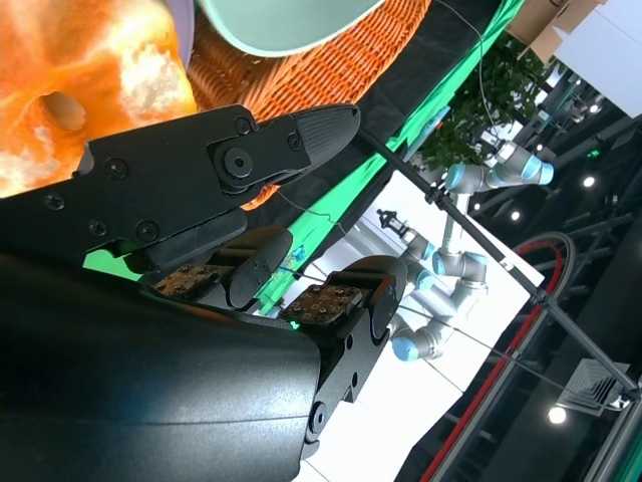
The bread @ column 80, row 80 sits 14 cm from the camera.
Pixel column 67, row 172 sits 16 cm from the camera.
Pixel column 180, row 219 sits 8 cm from the camera.
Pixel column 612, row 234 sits 260 cm from the camera.
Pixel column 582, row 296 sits 253 cm from the camera.
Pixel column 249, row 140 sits 9 cm from the camera.
